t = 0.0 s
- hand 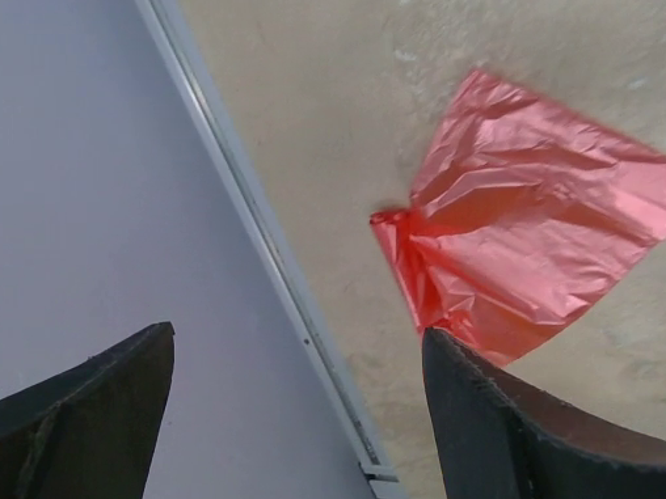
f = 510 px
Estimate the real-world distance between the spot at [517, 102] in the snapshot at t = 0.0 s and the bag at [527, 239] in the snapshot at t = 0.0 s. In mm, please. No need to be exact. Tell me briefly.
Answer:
66 mm or so.
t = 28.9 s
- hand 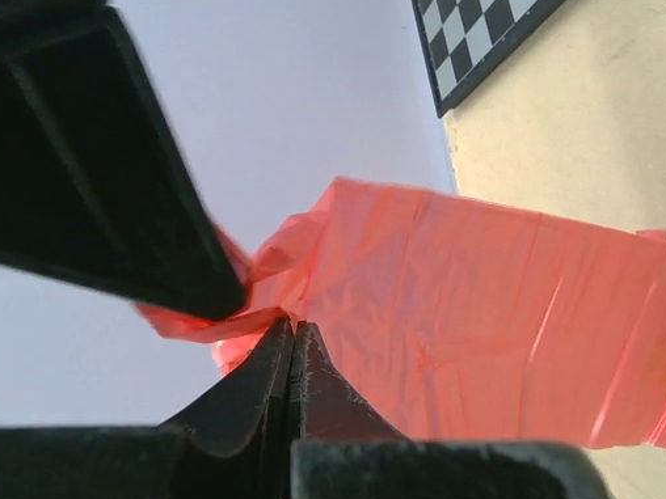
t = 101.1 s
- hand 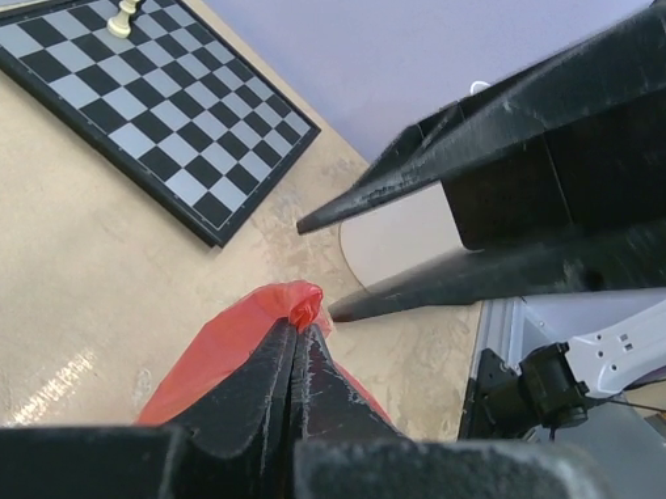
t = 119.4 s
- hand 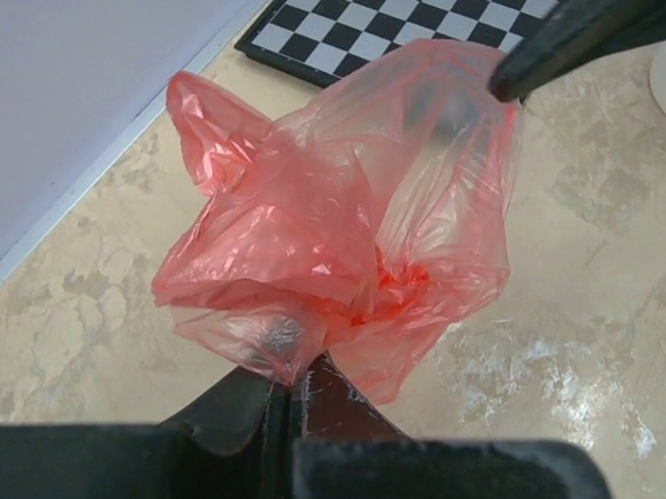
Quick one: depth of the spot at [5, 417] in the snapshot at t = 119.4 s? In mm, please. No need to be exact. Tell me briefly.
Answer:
Roughly 442 mm from the viewpoint.
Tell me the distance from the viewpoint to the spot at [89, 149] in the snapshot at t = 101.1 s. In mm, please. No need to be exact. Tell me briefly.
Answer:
The depth is 502 mm.
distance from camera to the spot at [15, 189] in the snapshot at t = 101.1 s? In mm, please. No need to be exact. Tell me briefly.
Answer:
Close to 431 mm.
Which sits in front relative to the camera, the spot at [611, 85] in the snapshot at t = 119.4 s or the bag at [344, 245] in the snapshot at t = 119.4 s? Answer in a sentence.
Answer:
The bag at [344, 245] in the snapshot at t = 119.4 s is in front.
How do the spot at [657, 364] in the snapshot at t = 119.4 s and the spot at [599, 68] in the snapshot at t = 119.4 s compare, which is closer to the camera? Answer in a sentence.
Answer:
The spot at [657, 364] in the snapshot at t = 119.4 s is nearer.
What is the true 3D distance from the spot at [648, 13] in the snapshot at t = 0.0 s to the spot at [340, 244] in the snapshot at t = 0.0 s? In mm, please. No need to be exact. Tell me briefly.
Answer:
Looks like 185 mm.
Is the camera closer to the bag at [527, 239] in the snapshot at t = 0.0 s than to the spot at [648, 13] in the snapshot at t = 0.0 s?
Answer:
No.
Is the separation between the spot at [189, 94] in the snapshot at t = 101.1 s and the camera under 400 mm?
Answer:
No.
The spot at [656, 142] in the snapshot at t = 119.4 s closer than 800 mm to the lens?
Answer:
Yes.
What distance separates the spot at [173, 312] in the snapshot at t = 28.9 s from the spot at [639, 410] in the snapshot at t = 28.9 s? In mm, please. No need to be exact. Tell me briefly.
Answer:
Around 241 mm.
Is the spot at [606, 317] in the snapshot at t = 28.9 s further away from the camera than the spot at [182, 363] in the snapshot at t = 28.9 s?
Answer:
No.
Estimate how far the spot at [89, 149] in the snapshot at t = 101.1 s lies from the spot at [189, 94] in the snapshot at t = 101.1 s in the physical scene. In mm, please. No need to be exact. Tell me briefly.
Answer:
That's roughly 157 mm.
